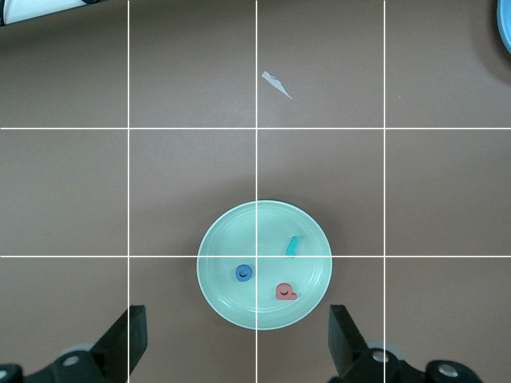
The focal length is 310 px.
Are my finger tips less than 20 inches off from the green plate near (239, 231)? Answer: Yes
